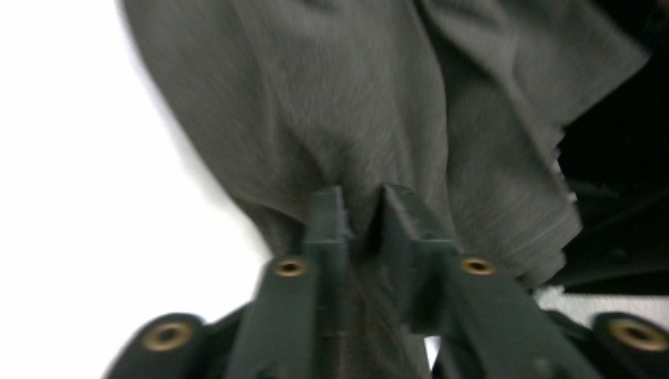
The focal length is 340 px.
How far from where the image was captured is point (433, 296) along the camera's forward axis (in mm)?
79

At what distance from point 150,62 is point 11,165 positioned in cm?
7.2

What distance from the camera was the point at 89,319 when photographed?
13.3cm

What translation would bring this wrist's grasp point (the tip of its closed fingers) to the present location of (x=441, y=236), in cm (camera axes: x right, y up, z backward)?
(1.5, -0.3, 3.5)

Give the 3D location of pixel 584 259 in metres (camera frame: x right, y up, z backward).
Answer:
(0.300, -0.084, -0.407)

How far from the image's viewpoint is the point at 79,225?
13.9 centimetres

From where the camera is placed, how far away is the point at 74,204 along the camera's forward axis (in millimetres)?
140

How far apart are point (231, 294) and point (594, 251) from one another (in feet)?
1.390

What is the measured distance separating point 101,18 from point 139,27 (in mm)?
20

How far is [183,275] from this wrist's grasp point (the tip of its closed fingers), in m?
0.094

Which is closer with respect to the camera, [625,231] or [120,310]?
[120,310]

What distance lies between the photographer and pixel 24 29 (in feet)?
0.497

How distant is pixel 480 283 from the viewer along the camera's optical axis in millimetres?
66

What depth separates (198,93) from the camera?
0.162 metres

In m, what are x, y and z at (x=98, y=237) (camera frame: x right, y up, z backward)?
(-0.098, -0.020, -0.142)

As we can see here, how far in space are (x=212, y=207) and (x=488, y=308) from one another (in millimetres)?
141

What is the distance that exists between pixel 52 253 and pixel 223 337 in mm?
113

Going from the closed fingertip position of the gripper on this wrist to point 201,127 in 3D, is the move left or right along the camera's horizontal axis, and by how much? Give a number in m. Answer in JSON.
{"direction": "left", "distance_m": 0.073}

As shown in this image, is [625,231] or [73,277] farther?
[625,231]

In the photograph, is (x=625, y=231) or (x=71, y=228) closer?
(x=71, y=228)

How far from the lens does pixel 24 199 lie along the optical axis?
5.21 inches

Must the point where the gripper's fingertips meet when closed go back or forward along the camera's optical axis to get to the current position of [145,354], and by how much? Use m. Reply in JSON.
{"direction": "back", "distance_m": 0.061}

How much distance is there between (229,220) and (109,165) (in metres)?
0.058

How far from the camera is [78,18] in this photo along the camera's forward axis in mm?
163

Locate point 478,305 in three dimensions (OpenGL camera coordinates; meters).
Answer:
(0.025, -0.020, -0.060)
